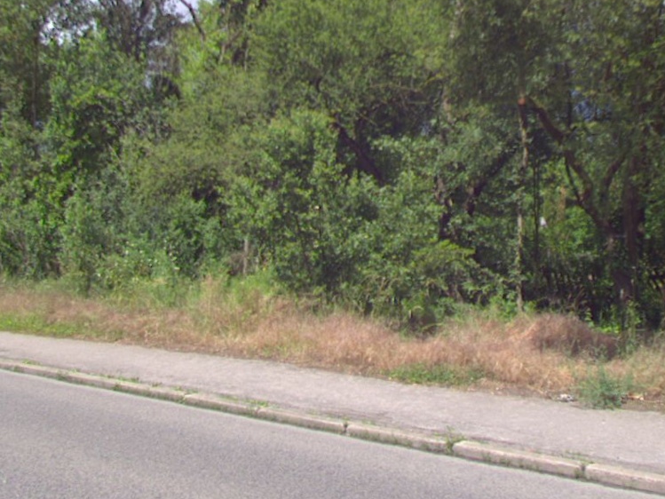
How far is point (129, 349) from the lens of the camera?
38.2ft

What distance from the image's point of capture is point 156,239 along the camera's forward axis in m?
17.7

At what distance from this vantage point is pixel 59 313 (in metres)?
13.5

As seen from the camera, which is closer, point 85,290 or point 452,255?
point 452,255

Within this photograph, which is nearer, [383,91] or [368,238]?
[368,238]

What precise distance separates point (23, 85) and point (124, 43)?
3516 mm

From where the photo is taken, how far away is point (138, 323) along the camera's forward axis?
39.8 ft

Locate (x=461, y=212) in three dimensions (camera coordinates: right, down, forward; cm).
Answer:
(206, -58, 1425)

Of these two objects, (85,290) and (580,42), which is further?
(85,290)

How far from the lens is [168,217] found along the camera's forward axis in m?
19.2

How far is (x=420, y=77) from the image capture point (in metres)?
16.8

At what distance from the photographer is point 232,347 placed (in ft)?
36.8

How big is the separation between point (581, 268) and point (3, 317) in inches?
467

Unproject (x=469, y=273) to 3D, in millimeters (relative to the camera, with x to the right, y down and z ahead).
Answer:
(2241, 389, 14622)

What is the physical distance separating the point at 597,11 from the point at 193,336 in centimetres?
642

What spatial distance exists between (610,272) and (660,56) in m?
5.25

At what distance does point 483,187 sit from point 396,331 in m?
6.19

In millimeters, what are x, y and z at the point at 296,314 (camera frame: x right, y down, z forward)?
(-491, 858, 12143)

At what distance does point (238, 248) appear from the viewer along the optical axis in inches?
912

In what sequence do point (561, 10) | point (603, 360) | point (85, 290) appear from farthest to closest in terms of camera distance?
point (85, 290) → point (603, 360) → point (561, 10)

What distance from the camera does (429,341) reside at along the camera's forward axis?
9541mm

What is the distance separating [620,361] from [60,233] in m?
13.1

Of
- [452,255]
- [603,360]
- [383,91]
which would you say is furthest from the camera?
[383,91]
